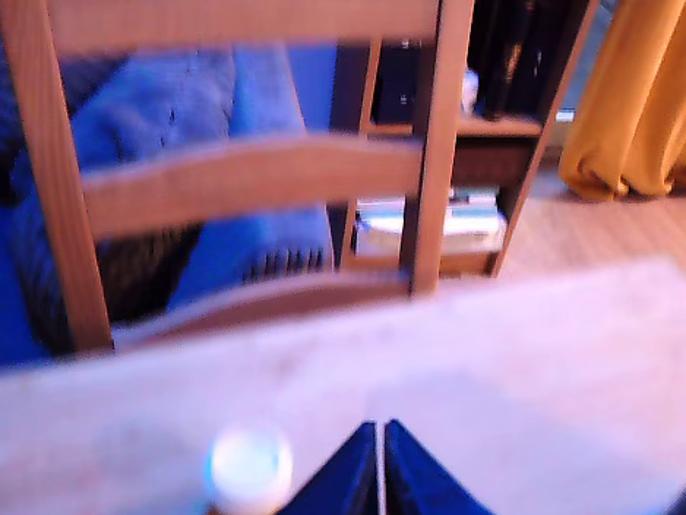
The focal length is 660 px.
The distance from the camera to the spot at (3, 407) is 13in.
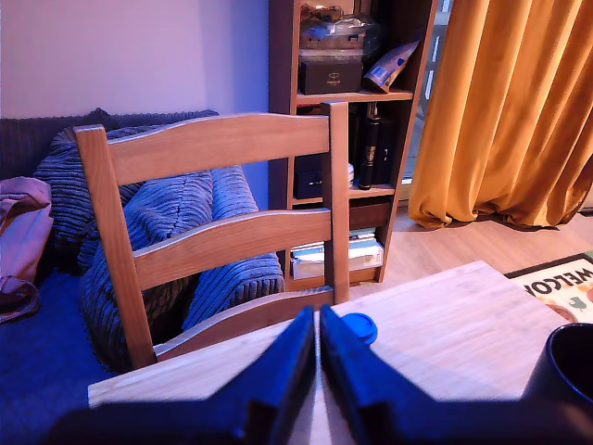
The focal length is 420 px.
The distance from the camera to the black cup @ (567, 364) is 12in.
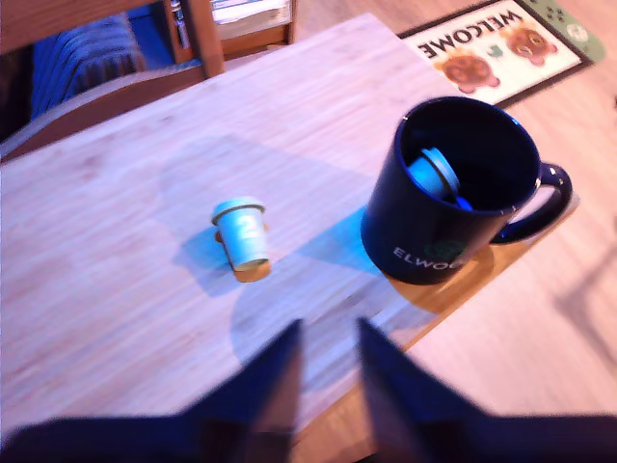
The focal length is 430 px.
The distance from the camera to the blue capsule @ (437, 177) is 11in.
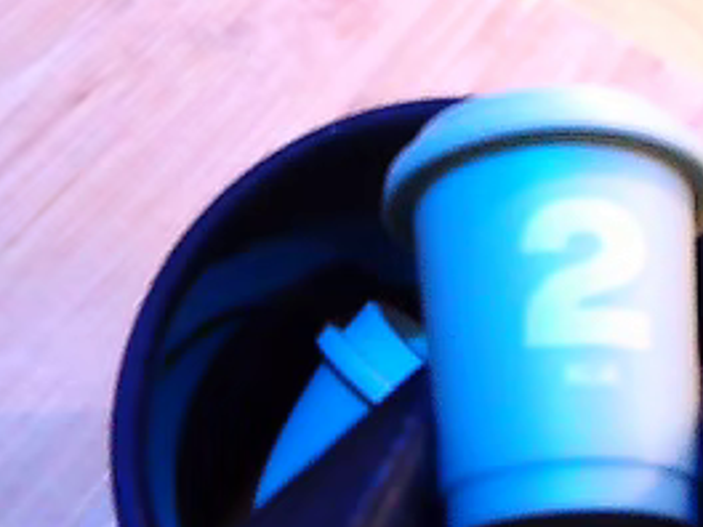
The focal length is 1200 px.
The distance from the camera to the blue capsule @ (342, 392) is 7in.
